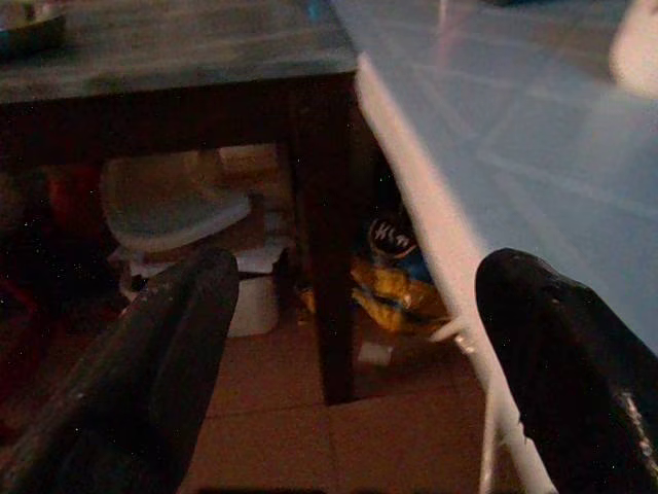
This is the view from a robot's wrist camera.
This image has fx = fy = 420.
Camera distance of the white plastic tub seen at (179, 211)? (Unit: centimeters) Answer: 89.7
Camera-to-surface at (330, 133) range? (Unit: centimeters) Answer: 43.3
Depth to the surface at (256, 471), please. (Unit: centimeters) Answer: 78.9
